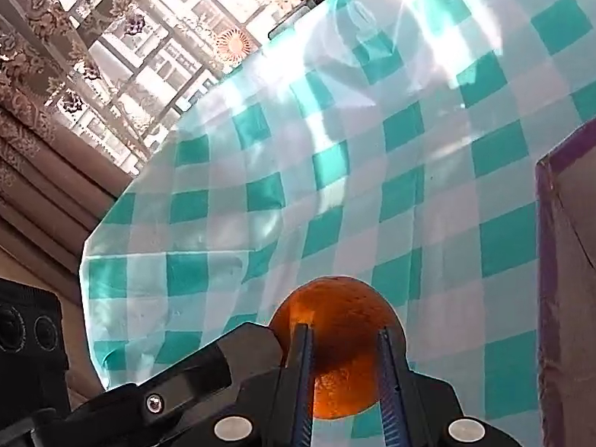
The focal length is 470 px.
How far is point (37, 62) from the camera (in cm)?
104.7
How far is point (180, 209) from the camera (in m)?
0.659
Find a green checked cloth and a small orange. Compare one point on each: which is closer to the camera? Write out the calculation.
Green checked cloth: pixel (377, 144), depth ≈ 58.4 cm
Small orange: pixel (347, 312), depth ≈ 13.6 cm
Depths: 13.6 < 58.4
Closer: small orange
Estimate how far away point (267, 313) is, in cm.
52.9
